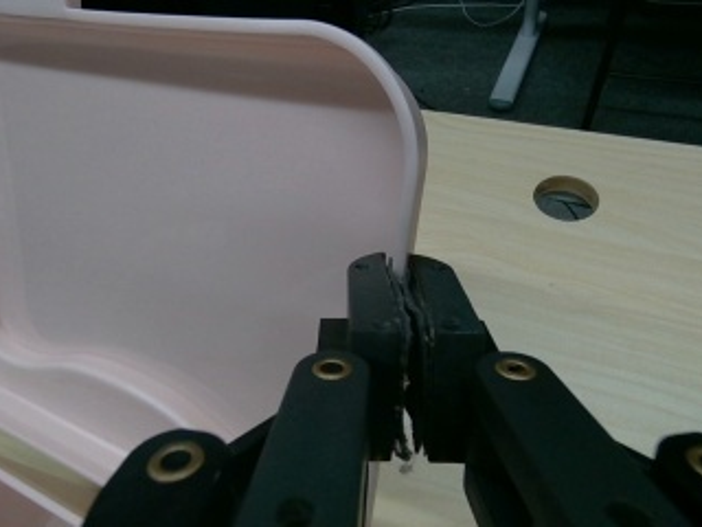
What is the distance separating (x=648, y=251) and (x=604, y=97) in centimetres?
120.7

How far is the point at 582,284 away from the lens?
331 millimetres

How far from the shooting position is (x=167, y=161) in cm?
17.3

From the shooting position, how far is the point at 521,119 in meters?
1.34

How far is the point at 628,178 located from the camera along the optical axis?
0.38 m

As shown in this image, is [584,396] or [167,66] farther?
[584,396]

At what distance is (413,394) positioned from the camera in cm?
8.3

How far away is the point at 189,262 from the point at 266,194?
45 mm

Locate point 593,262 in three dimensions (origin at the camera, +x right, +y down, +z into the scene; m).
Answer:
(0.174, -0.001, 0.340)

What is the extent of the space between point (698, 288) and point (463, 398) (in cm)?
32.1

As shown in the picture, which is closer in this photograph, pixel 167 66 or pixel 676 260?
pixel 167 66

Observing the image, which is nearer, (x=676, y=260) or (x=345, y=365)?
(x=345, y=365)

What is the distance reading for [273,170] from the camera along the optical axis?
0.507 feet

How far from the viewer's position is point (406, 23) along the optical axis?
1.73m

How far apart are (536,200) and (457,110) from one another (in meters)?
1.11

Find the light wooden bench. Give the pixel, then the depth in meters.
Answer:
[659,264], 0.330 meters

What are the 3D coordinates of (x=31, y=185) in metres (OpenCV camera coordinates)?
(-0.136, -0.033, 0.202)

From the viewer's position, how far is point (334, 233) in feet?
0.49
